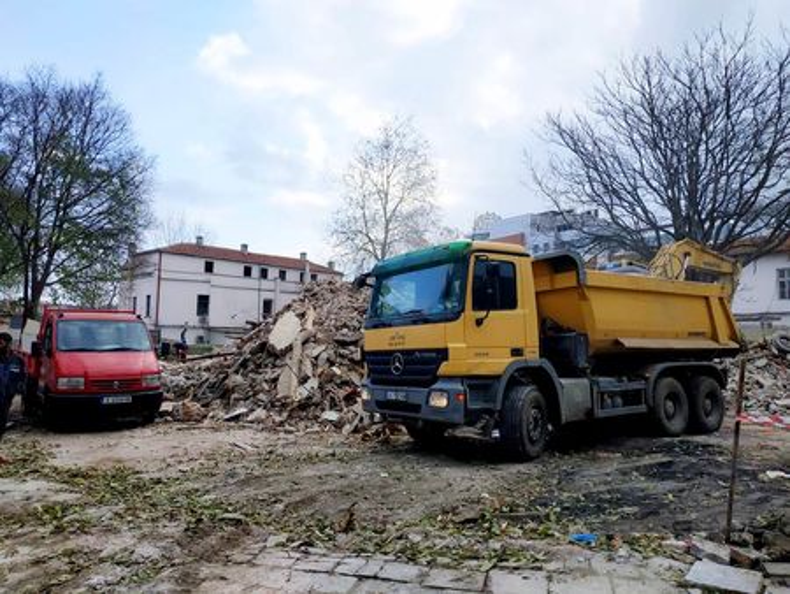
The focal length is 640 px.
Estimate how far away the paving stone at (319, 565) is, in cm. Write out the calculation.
Endpoints: (294, 563), (336, 566)
Actual size ~ 31.3 cm
Size in the image = sqrt((336 - 294)**2 + (566 - 563)**2) = 42 px
Distance = focal length * actual size / size in the image = 640 * 31.3 / 42 = 477.0 cm
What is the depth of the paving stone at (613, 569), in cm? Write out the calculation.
Endpoints: (590, 563), (642, 574)
Actual size ~ 39.0 cm
Size in the image = sqrt((642 - 590)**2 + (574 - 563)**2) = 53 px
Distance = focal length * actual size / size in the image = 640 * 39.0 / 53 = 470.9 cm
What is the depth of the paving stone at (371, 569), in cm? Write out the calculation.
Endpoints: (380, 559), (363, 577)
Actual size ~ 18.5 cm
Size in the image = sqrt((380 - 363)**2 + (577 - 559)**2) = 25 px
Distance = focal length * actual size / size in the image = 640 * 18.5 / 25 = 473.6 cm
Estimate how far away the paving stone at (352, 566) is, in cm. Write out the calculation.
Endpoints: (336, 567), (364, 565)
Actual size ~ 21.0 cm
Size in the image = sqrt((364 - 336)**2 + (567 - 565)**2) = 28 px
Distance = focal length * actual size / size in the image = 640 * 21.0 / 28 = 480.0 cm
